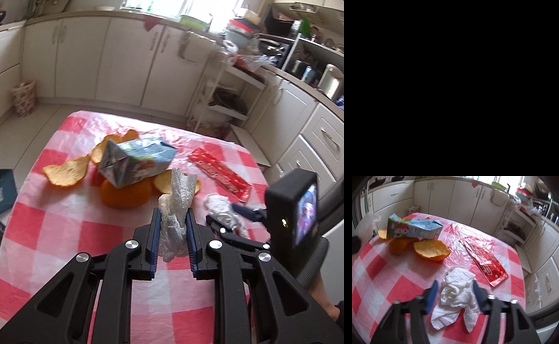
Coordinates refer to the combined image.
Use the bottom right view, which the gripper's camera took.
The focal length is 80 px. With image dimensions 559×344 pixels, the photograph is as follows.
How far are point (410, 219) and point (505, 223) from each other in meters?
1.024

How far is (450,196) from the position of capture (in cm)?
83.7

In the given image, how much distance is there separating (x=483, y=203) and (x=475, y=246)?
3.197 feet

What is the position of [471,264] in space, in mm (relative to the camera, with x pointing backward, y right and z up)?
(-170, 34, -4)

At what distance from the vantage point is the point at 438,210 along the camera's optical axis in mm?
1045

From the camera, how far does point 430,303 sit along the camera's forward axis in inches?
3.04

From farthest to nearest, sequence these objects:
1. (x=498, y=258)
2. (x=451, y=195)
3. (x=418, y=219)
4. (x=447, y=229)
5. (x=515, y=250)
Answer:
(x=451, y=195) > (x=515, y=250) > (x=447, y=229) > (x=498, y=258) > (x=418, y=219)

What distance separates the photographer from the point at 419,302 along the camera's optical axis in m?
0.068

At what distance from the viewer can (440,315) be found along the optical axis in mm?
94

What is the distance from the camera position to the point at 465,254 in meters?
0.186

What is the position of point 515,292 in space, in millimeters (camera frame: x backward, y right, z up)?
(-144, 146, -73)

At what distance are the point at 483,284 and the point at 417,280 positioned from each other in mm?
123

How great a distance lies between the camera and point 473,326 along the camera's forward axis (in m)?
0.092

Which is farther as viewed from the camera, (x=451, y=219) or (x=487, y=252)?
(x=451, y=219)

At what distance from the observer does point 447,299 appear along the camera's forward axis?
0.108 metres

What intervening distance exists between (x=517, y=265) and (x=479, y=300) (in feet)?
0.721

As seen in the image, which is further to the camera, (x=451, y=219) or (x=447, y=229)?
(x=451, y=219)
